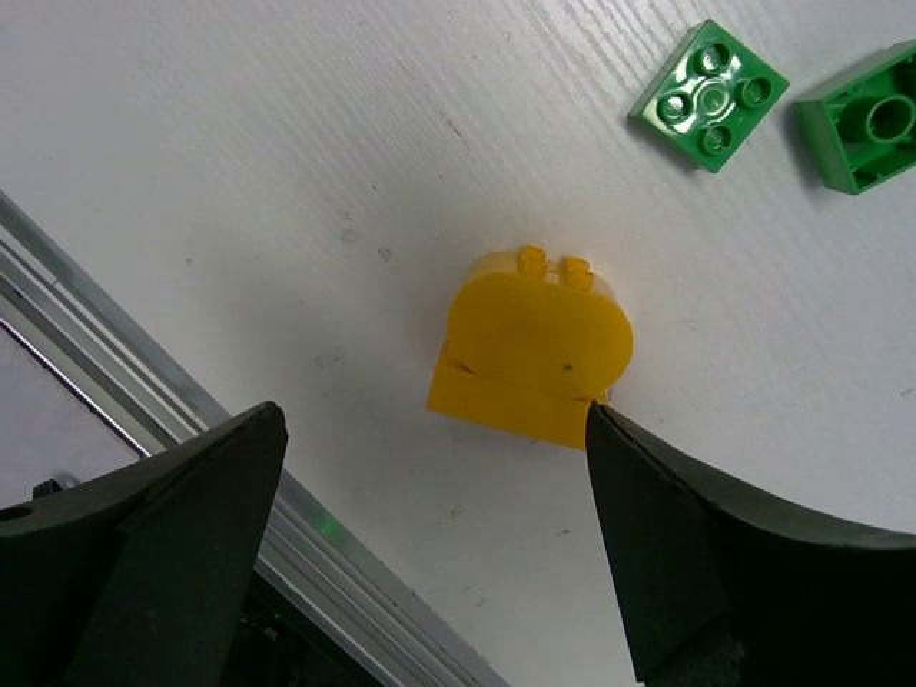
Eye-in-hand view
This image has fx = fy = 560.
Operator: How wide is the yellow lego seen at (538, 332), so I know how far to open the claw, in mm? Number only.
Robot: 62
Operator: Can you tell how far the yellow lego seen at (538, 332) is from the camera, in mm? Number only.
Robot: 188
